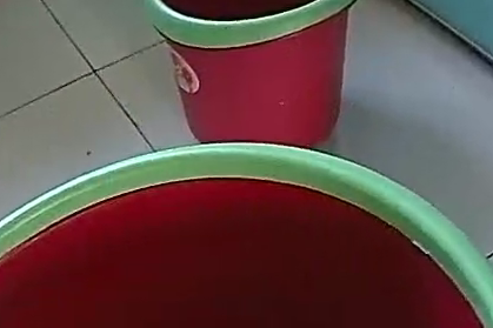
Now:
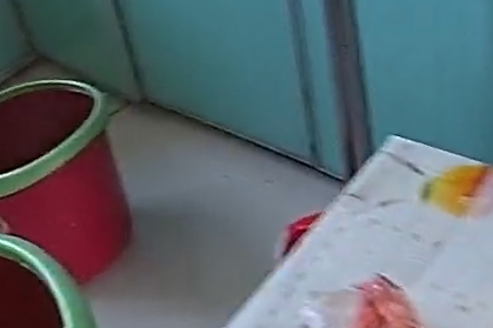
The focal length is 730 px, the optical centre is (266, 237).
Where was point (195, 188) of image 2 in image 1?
[416, 94]
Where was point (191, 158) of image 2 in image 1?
[413, 56]
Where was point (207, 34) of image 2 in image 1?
out of view
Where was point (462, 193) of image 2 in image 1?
out of view
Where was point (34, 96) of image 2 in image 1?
out of view
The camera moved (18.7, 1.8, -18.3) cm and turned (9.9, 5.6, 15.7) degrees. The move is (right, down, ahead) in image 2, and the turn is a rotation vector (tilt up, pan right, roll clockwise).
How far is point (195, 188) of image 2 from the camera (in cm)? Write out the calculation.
In image 1: (416, 94)
Lens distortion: small
Corrected for the turn = (416, 94) rotated by (-9.9, -5.6, -15.7) degrees = (315, 197)
Disparity in x = 315 - 195 = 120 px
Pixels from centre = 315 - 266 = 49 px
Depth = (focal length * move right - pixels from centre * move ahead) / disparity = (730 * 18.7 - 49 * (-18.3)) / 120 = (13651 - (-896.7)) / 120 = 14547.7 / 120 = 121.2 cm
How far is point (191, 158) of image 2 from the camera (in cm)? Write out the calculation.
In image 1: (413, 56)
Lens distortion: too large to triangulate
Estimated depth ≈ 125.4 cm
